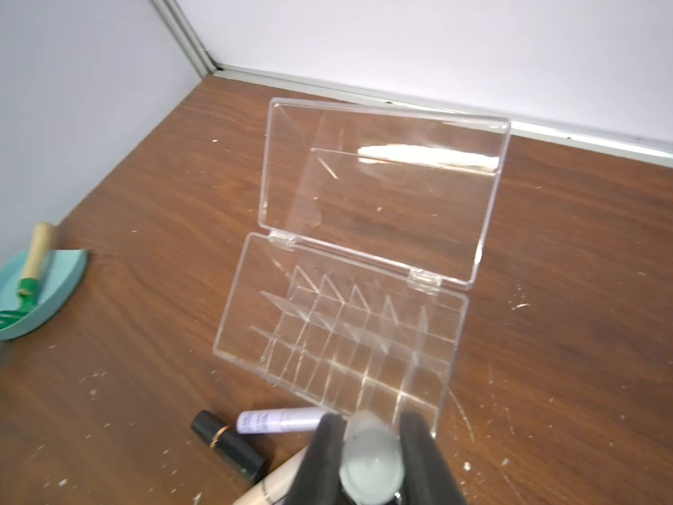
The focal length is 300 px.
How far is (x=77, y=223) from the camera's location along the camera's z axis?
0.516 metres

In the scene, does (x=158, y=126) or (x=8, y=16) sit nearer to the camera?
(x=8, y=16)

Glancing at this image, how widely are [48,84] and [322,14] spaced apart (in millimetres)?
431

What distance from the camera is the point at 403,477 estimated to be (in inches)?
3.06

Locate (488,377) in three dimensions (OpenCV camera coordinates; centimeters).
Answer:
(13.1, 10.0, 24.7)

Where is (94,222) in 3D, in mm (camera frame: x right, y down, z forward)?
(-382, -44, 505)

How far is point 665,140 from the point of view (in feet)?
0.969

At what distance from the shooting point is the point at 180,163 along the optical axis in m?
0.529

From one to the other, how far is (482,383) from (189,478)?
272 mm

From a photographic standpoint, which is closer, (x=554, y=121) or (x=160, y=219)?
(x=554, y=121)

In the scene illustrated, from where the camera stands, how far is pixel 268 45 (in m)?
0.539

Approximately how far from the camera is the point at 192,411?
1.005 ft

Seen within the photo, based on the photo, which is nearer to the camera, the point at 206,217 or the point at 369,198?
the point at 369,198

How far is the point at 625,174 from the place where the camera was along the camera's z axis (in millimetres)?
300

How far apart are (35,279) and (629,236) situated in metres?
0.727

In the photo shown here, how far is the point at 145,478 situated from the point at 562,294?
1.373ft

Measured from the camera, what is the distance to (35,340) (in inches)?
16.05
